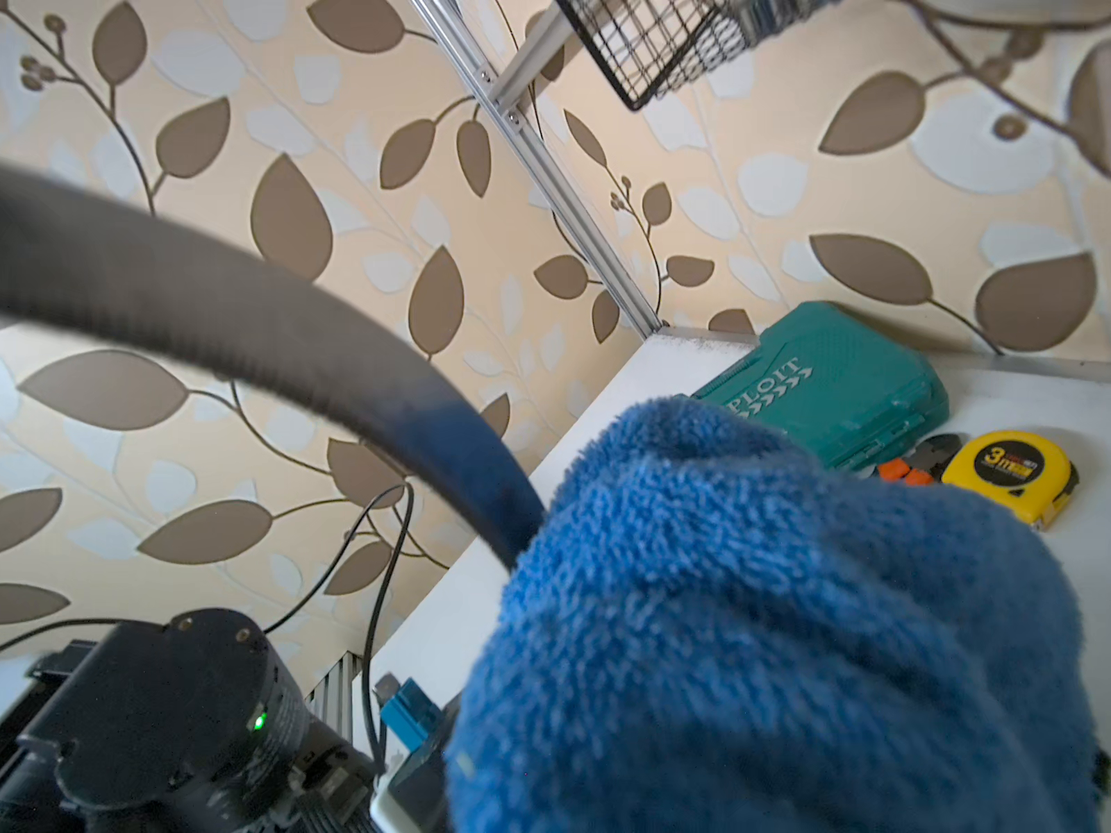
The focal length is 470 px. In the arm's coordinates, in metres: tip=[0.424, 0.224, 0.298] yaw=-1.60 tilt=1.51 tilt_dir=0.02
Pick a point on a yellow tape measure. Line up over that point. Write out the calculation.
Yellow tape measure: at (1011, 466)
Spot straight below the gripper: (564, 673)
Gap right in the picture ≈ 0.175 m
Gap up in the picture ≈ 0.190 m
Picture right, in the arm's axes = (cos(yaw), sin(yaw)) = (cos(-1.60), sin(-1.60)) = (-0.029, -1.000)
Picture up, in the arm's axes = (-sin(yaw), cos(yaw)) = (1.000, -0.029)
Move = gap right × picture right + gap up × picture up = 0.175 × (-0.029, -1.000) + 0.190 × (1.000, -0.029) = (0.185, -0.181) m
Target = tip + move = (0.424, 0.224) + (0.185, -0.181) = (0.609, 0.043) m
Length of the move = √(0.185² + (-0.181)²) = 0.259 m
Already lined up (within 0.02 m)? 0.259 ≥ 0.02, so no
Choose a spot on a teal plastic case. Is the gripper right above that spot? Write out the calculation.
Teal plastic case: at (825, 383)
Spot straight below the gripper: (564, 673)
Gap right in the picture ≈ 0.121 m
Gap up in the picture ≈ 0.312 m
Picture right, in the arm's axes = (cos(yaw), sin(yaw)) = (cos(-1.60), sin(-1.60)) = (-0.029, -1.000)
Picture up, in the arm's axes = (-sin(yaw), cos(yaw)) = (1.000, -0.029)
Move = gap right × picture right + gap up × picture up = 0.121 × (-0.029, -1.000) + 0.312 × (1.000, -0.029) = (0.308, -0.130) m
Target = tip + move = (0.424, 0.224) + (0.308, -0.130) = (0.732, 0.094) m
Length of the move = √(0.308² + (-0.130)²) = 0.334 m
Lined up (within 0.02 m)? 0.334 ≥ 0.02, so no
